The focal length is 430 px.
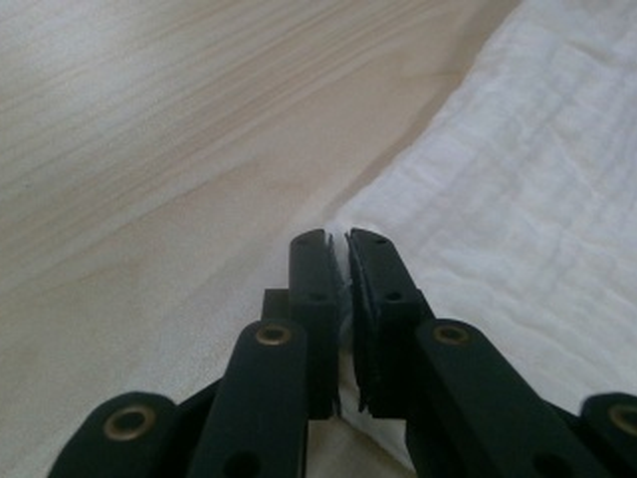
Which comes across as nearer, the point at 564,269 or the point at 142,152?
the point at 564,269

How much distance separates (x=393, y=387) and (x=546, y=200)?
76 millimetres

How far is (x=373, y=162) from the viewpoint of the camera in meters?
0.138

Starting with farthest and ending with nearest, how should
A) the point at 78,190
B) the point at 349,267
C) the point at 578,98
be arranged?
1. the point at 578,98
2. the point at 78,190
3. the point at 349,267

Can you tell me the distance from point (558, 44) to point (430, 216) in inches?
4.46

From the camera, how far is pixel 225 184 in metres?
0.126

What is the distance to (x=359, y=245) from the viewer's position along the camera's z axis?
3.61 inches

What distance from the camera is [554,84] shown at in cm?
15.8

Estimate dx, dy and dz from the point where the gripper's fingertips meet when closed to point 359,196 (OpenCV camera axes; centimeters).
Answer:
(0.6, -1.8, 0.4)

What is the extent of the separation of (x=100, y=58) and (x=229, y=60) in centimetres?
4.4

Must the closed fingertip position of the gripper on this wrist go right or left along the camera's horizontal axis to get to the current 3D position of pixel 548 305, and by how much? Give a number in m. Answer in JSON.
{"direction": "right", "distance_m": 0.047}

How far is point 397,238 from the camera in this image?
4.13 inches

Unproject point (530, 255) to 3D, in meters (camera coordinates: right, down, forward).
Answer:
(0.051, 0.004, 0.107)

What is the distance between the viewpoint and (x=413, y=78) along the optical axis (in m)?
0.159

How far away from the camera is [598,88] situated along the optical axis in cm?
16.2

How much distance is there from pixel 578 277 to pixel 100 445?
0.103 meters

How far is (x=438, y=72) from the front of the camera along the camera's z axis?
0.532ft

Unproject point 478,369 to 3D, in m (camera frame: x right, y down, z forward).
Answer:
(0.023, 0.019, 0.064)

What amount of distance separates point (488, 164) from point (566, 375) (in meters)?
0.060

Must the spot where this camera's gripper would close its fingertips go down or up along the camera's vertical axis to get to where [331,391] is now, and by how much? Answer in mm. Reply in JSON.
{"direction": "down", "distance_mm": 21}

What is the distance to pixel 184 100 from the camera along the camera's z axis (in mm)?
139

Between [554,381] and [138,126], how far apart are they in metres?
0.130

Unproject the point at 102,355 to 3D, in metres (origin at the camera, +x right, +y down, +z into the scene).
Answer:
(-0.051, 0.028, 0.099)

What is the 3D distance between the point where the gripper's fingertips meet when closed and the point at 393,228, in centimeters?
1.8

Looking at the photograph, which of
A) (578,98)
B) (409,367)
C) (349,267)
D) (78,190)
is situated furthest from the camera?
(578,98)

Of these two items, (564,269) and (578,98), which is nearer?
(564,269)

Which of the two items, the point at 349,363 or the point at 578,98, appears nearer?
the point at 349,363
